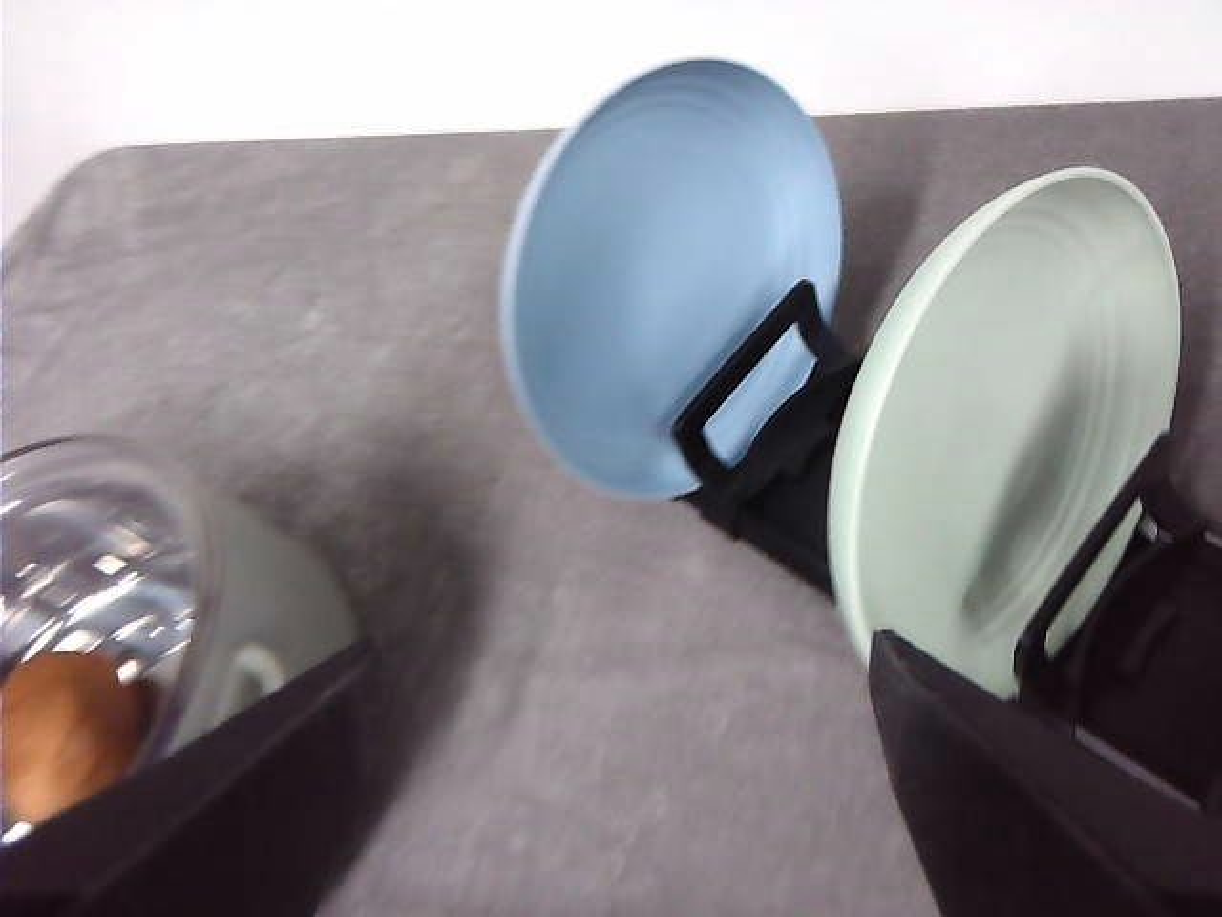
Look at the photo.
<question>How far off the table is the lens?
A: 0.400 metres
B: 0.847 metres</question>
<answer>A</answer>
